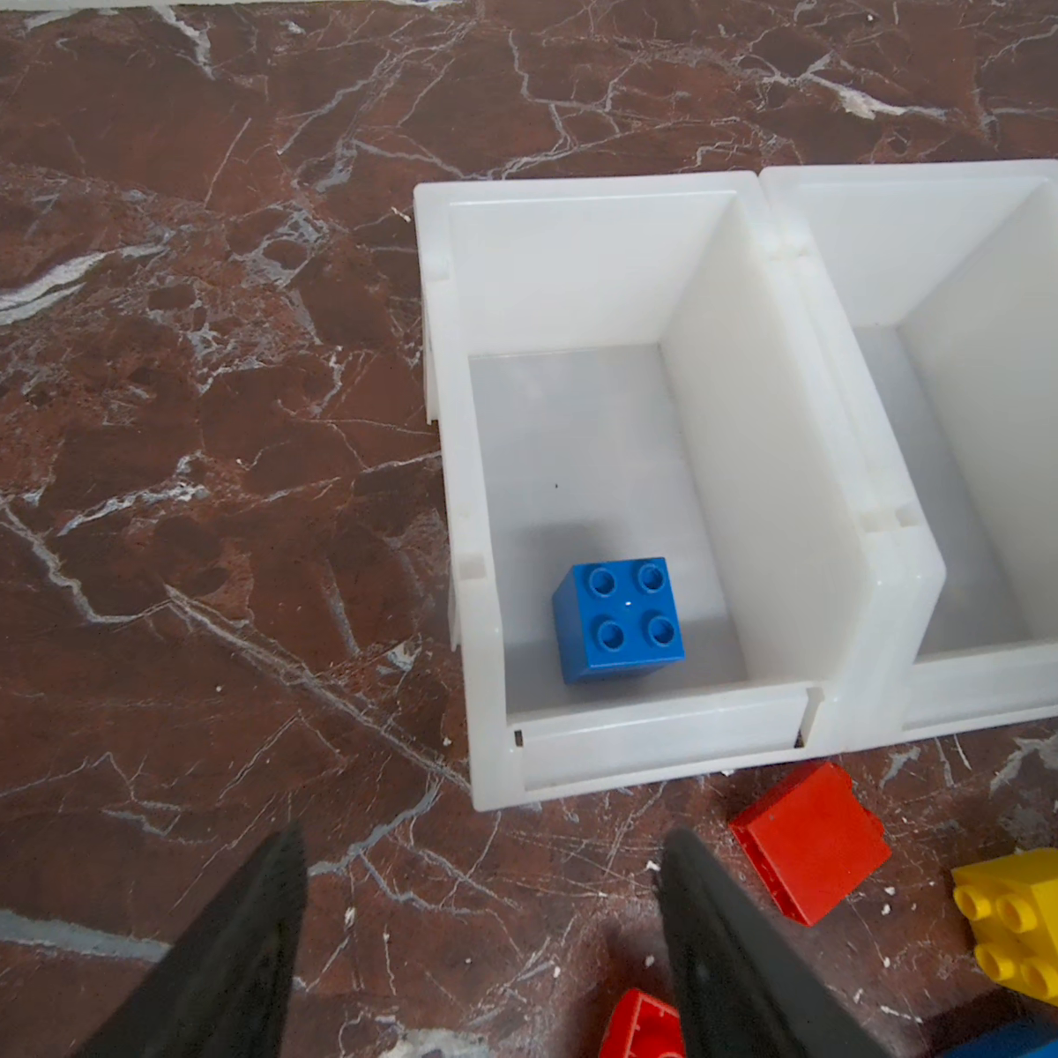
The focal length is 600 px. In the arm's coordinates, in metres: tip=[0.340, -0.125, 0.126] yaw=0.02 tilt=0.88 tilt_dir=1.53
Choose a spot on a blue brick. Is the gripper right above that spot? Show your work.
Blue brick: pixel (618, 618)
Going straight down, the gripper lands at: (451, 833)
Error right in the picture ≈ 0.051 m
Error up in the picture ≈ 0.058 m
Picture right, in the arm's axes = (cos(yaw), sin(yaw)) = (cos(0.02), sin(0.02)) = (1.000, 0.020)
Picture up, in the arm's axes = (-sin(yaw), cos(yaw)) = (-0.020, 1.000)
Move = error right · picture right + error up · picture up = 0.051 · (1.000, 0.020) + 0.058 · (-0.020, 1.000) = (0.050, 0.059) m
Target = tip + move = (0.340, -0.125) + (0.050, 0.059) = (0.390, -0.066) m
Length of the move = √(0.050² + 0.059²) = 0.077 m
Lined up (within 0.02 m)? 0.077 ≥ 0.02, so no
